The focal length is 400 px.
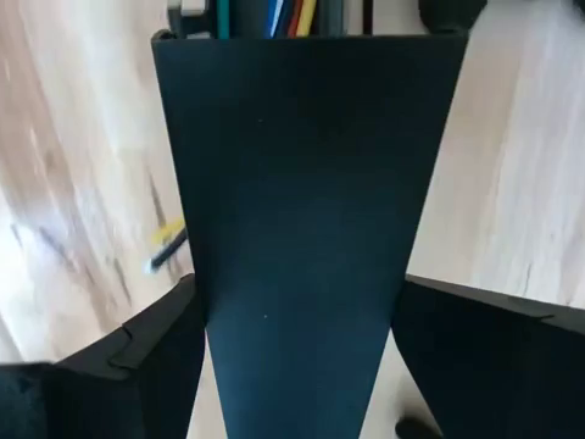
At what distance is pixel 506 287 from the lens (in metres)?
0.192

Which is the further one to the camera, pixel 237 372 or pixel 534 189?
pixel 534 189

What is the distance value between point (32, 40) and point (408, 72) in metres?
0.181

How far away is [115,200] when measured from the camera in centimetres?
20.6

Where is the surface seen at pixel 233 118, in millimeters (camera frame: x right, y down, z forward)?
(-11, -19, 73)

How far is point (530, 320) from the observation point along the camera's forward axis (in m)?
0.067

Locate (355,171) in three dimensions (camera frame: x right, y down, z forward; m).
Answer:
(0.012, -0.009, 0.080)

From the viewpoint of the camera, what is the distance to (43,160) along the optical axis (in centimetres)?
20.1

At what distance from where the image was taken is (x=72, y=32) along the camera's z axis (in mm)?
167

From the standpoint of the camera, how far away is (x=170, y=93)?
0.071m

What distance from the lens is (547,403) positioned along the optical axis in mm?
65

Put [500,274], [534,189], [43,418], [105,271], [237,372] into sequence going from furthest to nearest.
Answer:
[105,271], [500,274], [534,189], [237,372], [43,418]

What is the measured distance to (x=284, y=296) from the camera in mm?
95

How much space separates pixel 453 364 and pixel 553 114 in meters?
0.117

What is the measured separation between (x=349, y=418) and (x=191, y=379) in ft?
0.190

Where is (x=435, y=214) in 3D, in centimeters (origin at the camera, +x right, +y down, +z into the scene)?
(6.3, -0.2, 18.0)

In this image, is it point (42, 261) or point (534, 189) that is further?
point (42, 261)

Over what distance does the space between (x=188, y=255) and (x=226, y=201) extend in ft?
0.467

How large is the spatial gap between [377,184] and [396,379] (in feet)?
0.615

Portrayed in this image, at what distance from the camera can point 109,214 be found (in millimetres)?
211

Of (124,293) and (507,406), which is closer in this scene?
(507,406)

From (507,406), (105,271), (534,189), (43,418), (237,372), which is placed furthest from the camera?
(105,271)
